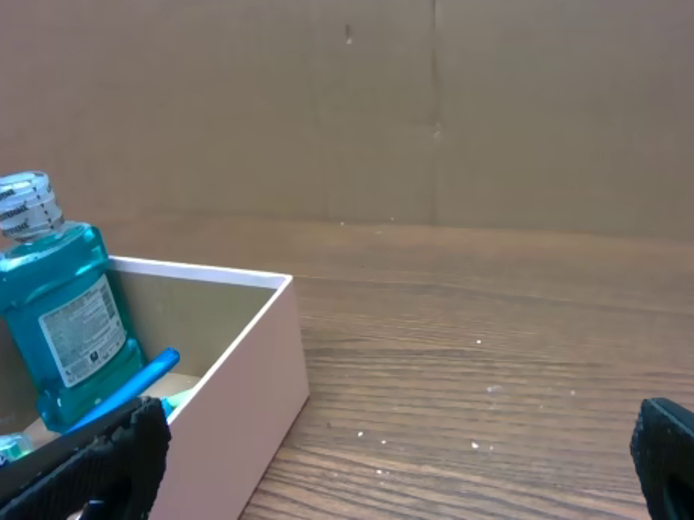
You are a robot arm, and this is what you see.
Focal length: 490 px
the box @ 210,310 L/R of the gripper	left
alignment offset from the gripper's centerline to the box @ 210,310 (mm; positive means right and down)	(-131, 114)
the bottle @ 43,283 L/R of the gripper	left
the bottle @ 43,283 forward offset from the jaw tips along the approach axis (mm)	181
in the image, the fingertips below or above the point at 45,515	above
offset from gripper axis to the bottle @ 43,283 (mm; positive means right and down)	(-210, 69)
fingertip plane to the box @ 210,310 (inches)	8.8
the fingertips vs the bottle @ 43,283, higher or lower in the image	lower
